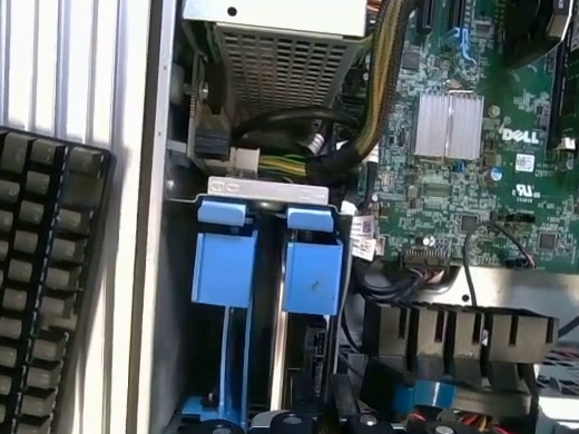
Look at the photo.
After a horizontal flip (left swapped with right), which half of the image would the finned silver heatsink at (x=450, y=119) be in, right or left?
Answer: left
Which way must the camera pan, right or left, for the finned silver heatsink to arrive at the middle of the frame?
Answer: right
